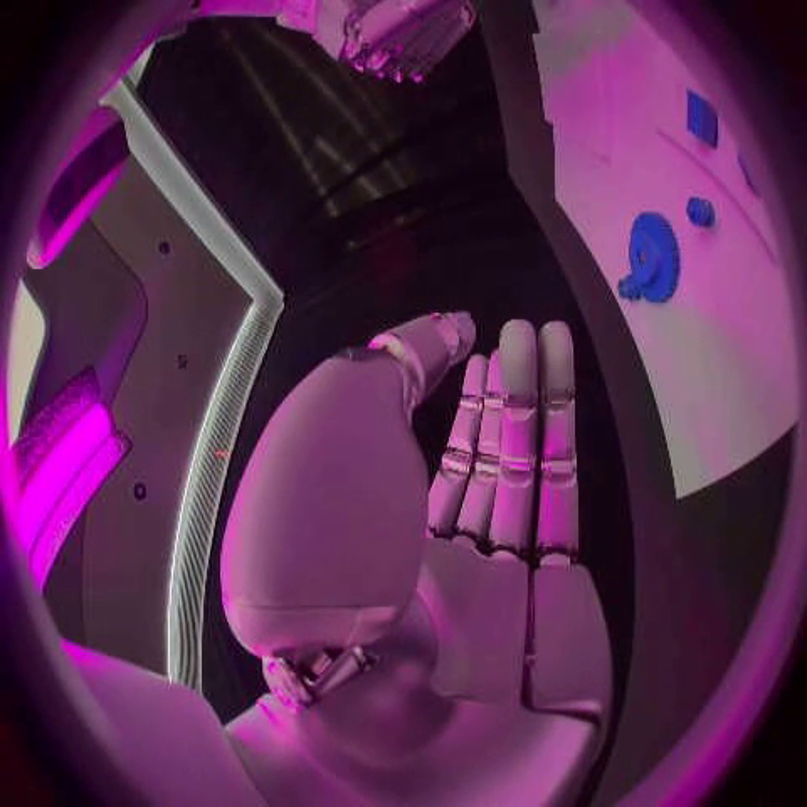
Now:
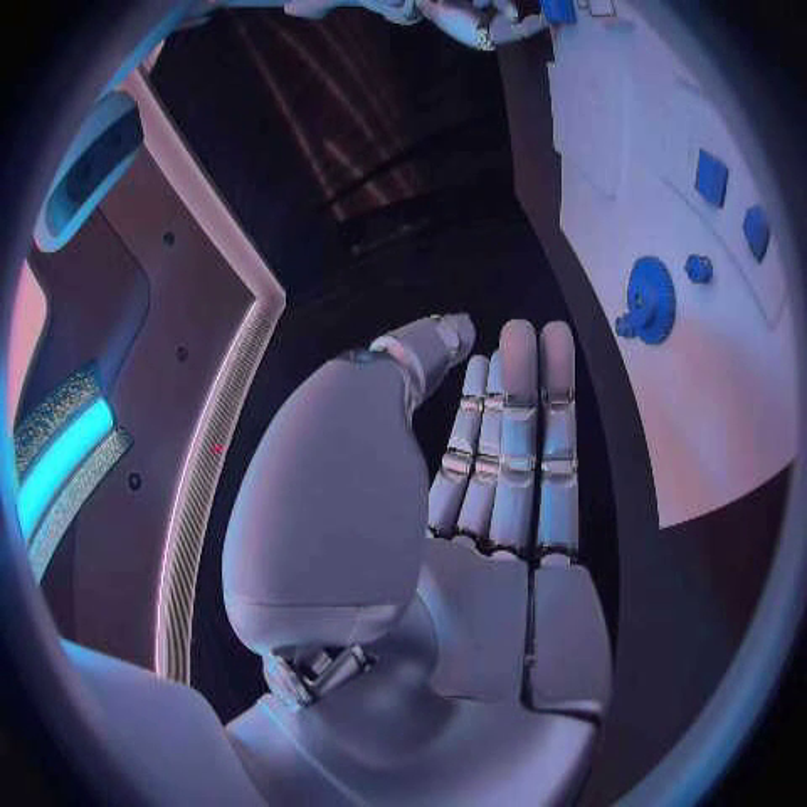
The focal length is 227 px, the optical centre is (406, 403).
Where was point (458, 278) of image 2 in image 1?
[455, 264]
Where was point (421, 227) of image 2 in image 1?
[416, 218]
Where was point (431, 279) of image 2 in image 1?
[428, 268]
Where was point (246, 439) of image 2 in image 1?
[248, 442]
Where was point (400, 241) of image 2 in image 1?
[396, 233]
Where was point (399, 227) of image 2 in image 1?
[394, 219]
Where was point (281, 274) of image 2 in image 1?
[278, 275]
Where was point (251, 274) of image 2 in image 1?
[248, 277]
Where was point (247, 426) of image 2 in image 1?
[250, 428]
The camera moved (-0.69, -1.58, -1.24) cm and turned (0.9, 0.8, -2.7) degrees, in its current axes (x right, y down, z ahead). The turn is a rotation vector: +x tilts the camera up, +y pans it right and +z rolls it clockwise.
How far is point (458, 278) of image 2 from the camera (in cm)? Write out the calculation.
In image 1: (455, 264)
Lens distortion: too large to triangulate
Estimated depth ≈ 89.0 cm
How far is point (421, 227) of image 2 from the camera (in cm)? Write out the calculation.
In image 1: (416, 218)
Lens distortion: too large to triangulate
Estimated depth ≈ 115.5 cm
